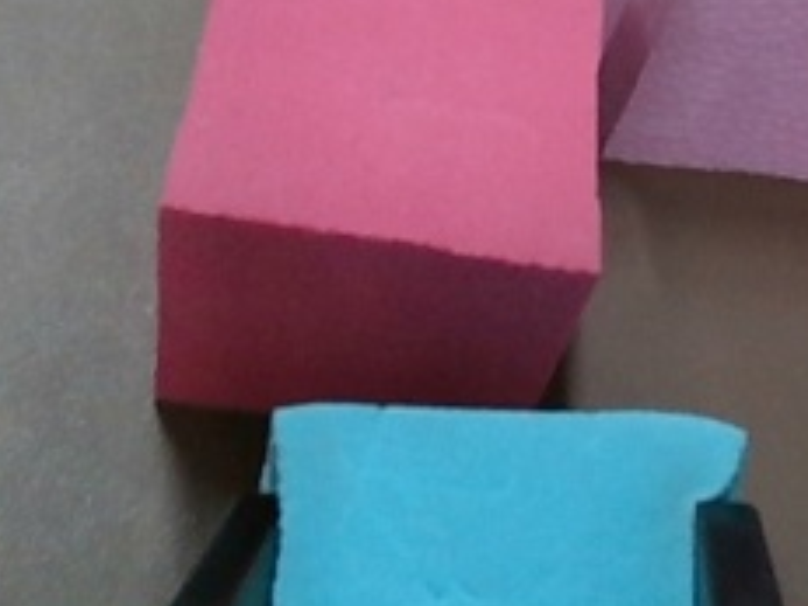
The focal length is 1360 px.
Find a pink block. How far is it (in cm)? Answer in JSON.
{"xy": [383, 159], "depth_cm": 18.4}
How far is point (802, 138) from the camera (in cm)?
26.7
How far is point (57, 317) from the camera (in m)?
0.223
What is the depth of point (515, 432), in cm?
15.3
